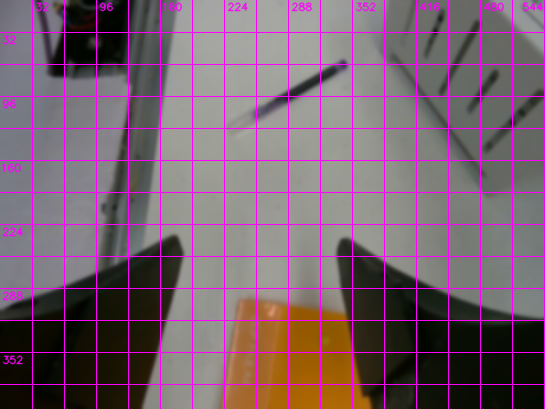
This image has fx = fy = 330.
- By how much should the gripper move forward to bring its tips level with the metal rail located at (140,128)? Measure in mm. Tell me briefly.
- 234 mm from the fingertips.
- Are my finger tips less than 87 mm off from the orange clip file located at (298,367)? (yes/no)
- no
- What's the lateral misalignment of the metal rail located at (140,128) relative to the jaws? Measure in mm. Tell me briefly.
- Best guess: 148 mm left.
